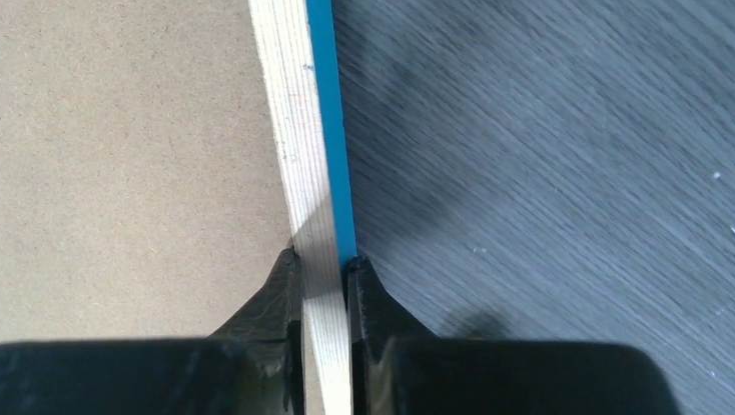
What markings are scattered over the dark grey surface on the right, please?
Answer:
Small pale specks.
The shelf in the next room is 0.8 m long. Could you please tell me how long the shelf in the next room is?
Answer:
The shelf in the next room is 0.8 m long.
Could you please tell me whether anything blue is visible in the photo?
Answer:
Yes, a blue strip.
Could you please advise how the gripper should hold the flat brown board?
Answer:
Gently but firmly by its edge.
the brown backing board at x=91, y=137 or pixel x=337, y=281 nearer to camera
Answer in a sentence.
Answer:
Pixel x=337, y=281 is closer to the camera.
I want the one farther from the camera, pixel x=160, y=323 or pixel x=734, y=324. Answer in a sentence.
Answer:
It's pixel x=160, y=323.
